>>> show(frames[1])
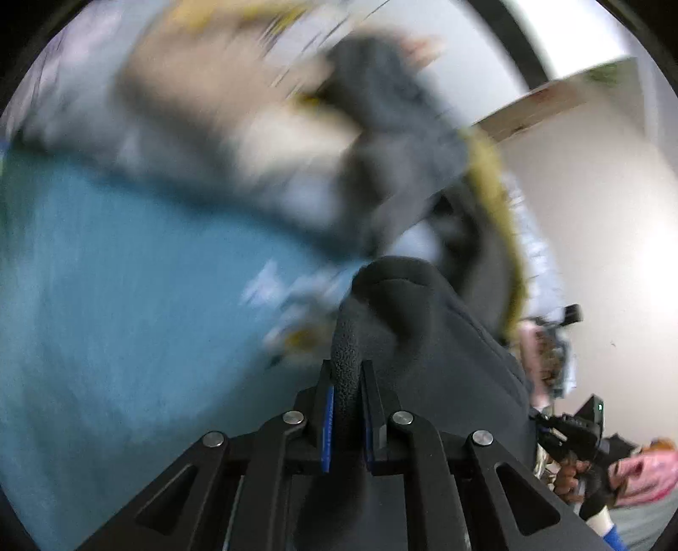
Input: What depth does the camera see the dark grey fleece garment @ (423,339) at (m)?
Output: 0.148
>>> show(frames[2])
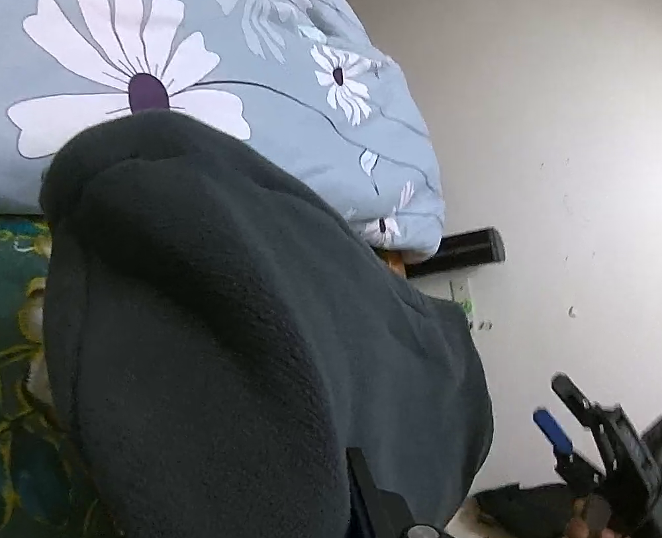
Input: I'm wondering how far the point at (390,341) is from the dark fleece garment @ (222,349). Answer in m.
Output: 0.149
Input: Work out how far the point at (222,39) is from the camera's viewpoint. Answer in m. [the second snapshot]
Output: 0.318
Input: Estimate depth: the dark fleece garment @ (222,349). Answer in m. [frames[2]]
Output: 0.075
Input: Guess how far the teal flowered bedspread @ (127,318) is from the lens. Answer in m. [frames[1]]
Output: 0.108
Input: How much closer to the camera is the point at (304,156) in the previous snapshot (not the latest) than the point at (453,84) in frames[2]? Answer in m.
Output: 1.695
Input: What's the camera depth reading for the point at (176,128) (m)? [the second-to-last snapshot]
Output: 0.120
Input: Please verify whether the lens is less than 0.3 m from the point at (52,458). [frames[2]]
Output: yep
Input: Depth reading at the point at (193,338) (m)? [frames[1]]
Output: 0.132
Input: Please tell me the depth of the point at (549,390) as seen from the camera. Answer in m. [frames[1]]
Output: 0.455
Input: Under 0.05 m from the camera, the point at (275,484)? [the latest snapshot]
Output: nope
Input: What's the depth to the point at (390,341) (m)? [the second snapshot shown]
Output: 0.213
